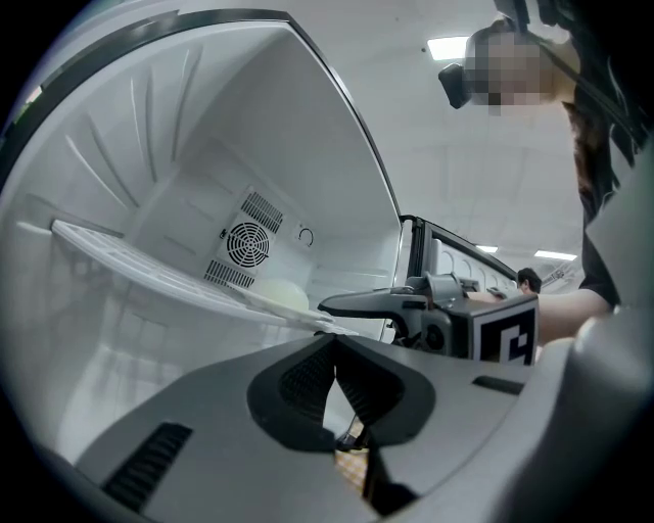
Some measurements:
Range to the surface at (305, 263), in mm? About 380 mm
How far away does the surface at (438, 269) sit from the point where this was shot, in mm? About 265 mm
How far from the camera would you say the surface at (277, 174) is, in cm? About 25.4 cm
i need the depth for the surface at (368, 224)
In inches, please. About 12.8 in
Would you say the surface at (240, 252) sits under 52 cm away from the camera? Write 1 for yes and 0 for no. 1
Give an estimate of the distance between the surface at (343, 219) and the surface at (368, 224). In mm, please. About 55 mm
